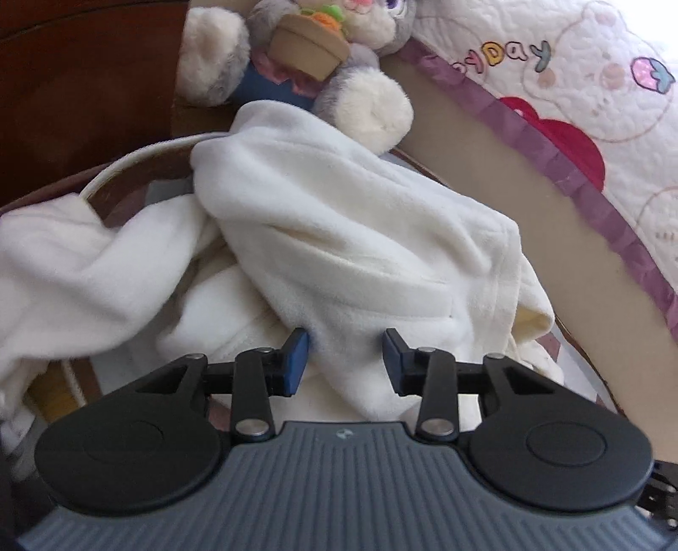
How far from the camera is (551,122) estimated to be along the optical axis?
1.109ft

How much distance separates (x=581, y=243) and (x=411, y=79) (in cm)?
36.9

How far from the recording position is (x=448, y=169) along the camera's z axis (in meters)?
0.474

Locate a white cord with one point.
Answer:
[126, 165]

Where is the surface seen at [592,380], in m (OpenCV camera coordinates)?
(0.408, 0.174, 0.383)

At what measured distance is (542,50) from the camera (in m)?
0.296

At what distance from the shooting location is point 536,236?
426 mm

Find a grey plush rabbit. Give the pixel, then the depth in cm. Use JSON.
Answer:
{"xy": [296, 46], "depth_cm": 25.9}

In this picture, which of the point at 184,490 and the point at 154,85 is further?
the point at 154,85

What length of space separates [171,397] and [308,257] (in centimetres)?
7.9

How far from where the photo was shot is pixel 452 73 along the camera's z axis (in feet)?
1.279

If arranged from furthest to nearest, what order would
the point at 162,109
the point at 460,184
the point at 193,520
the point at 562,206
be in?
the point at 460,184 → the point at 562,206 → the point at 162,109 → the point at 193,520

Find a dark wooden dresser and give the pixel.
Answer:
[85, 106]

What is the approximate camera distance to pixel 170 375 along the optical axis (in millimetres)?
80

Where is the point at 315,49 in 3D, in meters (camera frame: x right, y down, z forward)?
(-0.029, -0.228, 0.263)

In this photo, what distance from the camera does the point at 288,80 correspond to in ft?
0.979

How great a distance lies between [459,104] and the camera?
1.345ft

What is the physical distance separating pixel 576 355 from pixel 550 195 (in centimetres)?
25.7

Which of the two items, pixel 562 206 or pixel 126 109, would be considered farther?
pixel 562 206

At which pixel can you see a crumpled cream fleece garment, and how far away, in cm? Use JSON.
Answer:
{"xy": [339, 237], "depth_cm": 13.0}

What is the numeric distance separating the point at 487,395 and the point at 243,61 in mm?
314
